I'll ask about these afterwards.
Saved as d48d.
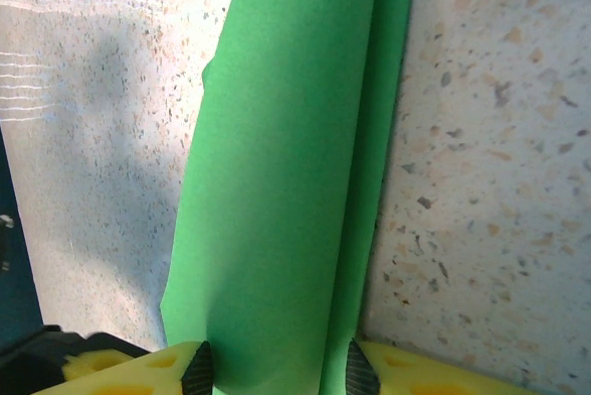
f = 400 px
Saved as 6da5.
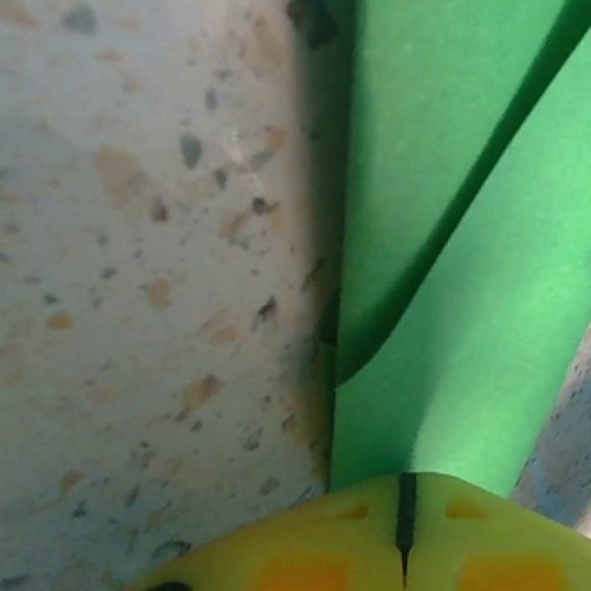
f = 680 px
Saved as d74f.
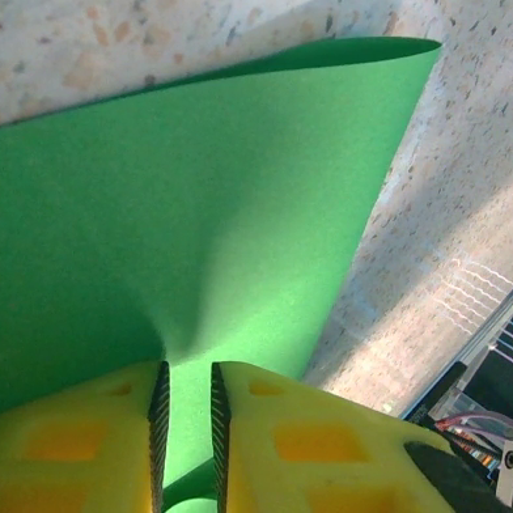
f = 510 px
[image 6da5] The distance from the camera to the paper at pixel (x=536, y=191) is 0.077 m.
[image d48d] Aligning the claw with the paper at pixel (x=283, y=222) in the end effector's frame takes 0.000 m to the right and 0.034 m up.
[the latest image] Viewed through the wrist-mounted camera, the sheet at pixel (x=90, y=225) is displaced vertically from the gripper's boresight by 0.042 m up.
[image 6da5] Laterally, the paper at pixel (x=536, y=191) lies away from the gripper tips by 0.015 m to the right.
